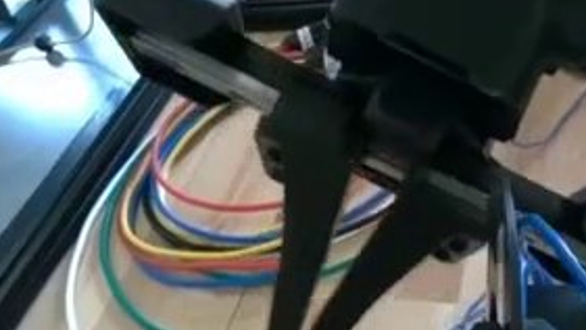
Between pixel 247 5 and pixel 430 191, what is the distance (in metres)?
0.50

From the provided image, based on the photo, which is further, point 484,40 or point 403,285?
point 403,285

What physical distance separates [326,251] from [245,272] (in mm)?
238

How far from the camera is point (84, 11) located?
9.747ft

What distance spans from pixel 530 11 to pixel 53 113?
2.44m

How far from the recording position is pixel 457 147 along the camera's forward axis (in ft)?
0.66

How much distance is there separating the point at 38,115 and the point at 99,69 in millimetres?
266

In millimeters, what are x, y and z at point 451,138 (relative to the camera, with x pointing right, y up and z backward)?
(47, 8, -199)

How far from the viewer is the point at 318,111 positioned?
0.20 meters

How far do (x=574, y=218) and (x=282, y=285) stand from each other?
9.2cm

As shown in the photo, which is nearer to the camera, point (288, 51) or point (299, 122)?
point (299, 122)

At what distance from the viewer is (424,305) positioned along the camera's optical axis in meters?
0.37

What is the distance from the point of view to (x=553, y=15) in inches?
5.76

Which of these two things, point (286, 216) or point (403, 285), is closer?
point (286, 216)

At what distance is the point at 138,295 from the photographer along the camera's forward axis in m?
0.44

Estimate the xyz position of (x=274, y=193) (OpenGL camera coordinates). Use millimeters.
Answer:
(-11, -20, -475)

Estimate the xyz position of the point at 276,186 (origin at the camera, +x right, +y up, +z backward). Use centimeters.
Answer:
(-1.0, -1.6, -47.8)

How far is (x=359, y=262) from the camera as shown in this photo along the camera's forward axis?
0.641 ft

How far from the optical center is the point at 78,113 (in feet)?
7.87

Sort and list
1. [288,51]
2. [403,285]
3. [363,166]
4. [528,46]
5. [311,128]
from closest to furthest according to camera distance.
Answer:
[528,46], [311,128], [363,166], [403,285], [288,51]

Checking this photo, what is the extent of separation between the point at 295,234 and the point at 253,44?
0.200 feet

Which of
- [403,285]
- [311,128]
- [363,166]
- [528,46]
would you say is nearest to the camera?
[528,46]

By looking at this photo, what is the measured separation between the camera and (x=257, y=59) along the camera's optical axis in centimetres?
21.6
